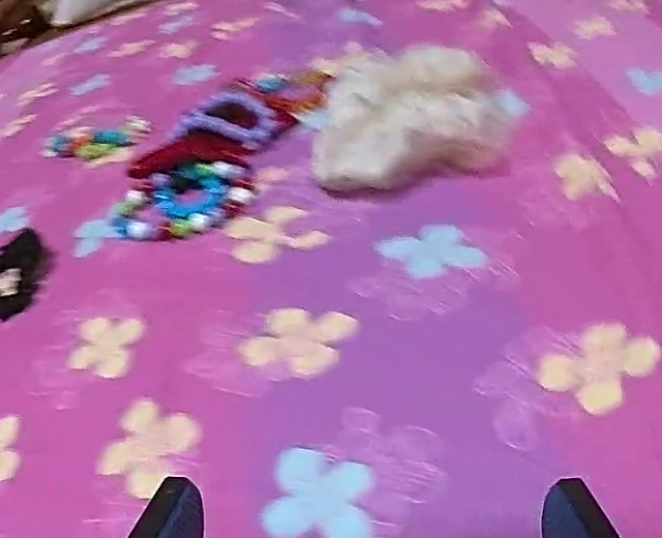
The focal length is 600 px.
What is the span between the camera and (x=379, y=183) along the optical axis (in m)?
0.287

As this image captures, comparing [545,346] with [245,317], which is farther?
[245,317]

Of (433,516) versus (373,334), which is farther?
(373,334)

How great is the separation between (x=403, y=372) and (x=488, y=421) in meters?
0.038

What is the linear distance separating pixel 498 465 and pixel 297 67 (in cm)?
34.8

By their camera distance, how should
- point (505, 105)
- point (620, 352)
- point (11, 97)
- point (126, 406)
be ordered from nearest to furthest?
point (620, 352)
point (126, 406)
point (505, 105)
point (11, 97)

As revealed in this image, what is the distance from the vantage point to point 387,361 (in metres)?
0.221

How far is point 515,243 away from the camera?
25.5 cm

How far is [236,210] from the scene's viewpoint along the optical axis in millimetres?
308

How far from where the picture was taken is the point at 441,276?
0.248 m

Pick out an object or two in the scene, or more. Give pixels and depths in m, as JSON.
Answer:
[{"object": "satiny pink cloth sheet", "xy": [456, 327], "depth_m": 0.227}, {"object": "fluffy cream scrunchie", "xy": [407, 124], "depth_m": 0.284}]

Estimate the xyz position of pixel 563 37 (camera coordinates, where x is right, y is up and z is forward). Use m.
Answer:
(0.178, 0.186, 0.419)

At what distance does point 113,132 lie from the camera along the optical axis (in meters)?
0.403

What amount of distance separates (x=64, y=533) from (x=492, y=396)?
0.165m

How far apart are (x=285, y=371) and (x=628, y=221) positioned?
0.170 meters

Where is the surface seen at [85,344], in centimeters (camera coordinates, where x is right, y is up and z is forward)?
(-11.4, -3.3, 25.9)

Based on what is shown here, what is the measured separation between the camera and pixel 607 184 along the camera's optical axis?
0.276 m

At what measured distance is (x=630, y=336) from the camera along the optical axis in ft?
0.682
